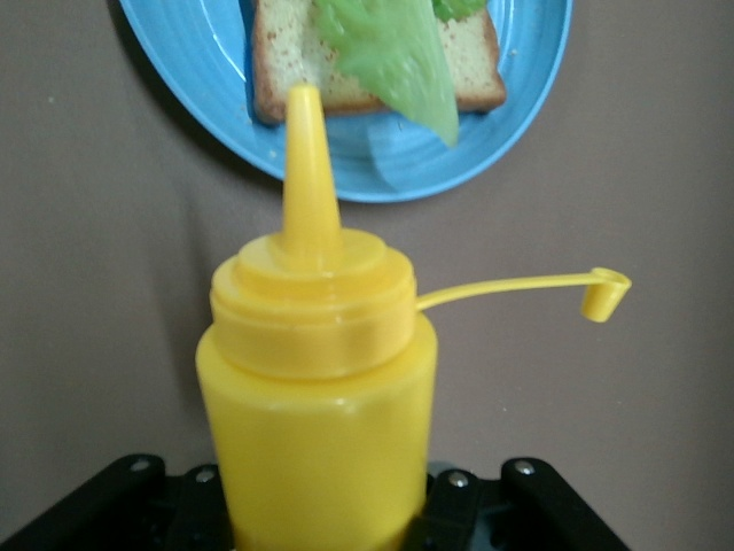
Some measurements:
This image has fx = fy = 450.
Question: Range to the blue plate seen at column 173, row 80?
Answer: 16.4 cm

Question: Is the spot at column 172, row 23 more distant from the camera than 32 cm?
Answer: nope

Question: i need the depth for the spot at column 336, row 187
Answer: 19.3 cm

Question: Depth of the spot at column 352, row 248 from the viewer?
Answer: 8.8 cm

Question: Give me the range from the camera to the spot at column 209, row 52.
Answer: 18.2 cm

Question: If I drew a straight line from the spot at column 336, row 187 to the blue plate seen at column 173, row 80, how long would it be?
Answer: 7.4 cm

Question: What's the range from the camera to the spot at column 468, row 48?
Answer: 20.2 cm

